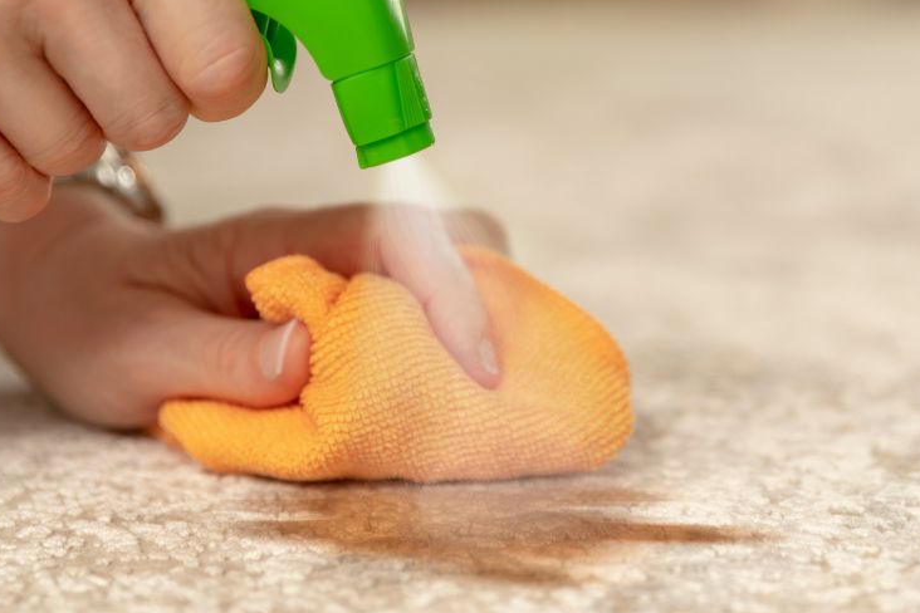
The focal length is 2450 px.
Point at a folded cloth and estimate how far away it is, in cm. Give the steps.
Pixel: (421, 386)
Endpoints: (160, 411), (627, 379)
Apparent size = sqrt((627 - 160)**2 + (411 - 379)**2) = 468 px
Actual size ~ 14.9 cm
Distance = focal length * actual size / apparent size = 2450 * 14.9 / 468 = 78.0 cm
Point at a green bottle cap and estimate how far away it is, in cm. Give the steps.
Pixel: (386, 112)
Endpoints: (382, 65), (390, 160)
Apparent size = sqrt((390 - 382)**2 + (160 - 65)**2) = 95 px
Actual size ~ 2.9 cm
Distance = focal length * actual size / apparent size = 2450 * 2.9 / 95 = 74.8 cm
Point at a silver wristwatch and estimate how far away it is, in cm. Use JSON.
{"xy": [99, 176], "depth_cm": 90.7}
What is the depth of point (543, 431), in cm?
78.3
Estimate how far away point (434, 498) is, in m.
0.77
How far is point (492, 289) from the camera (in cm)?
81.6
